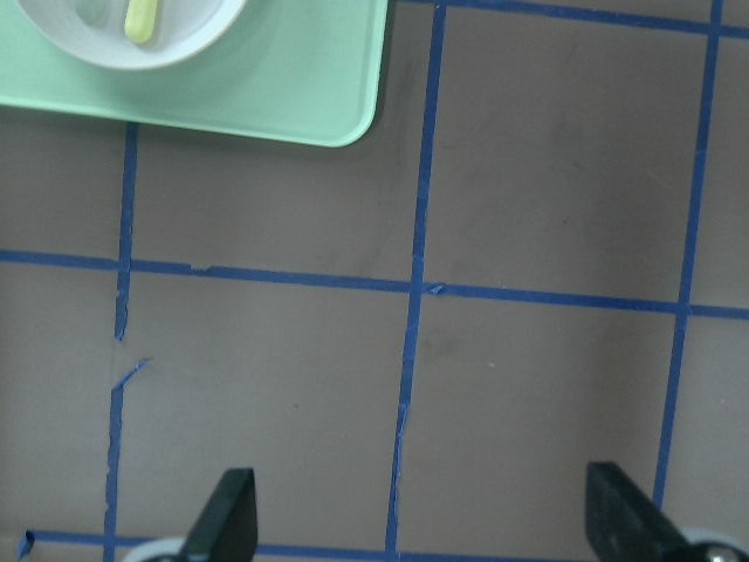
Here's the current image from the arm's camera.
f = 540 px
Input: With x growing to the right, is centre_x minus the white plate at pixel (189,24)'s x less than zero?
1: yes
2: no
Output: 2: no
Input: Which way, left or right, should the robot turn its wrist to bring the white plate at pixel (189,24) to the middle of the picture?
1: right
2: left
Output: 2: left
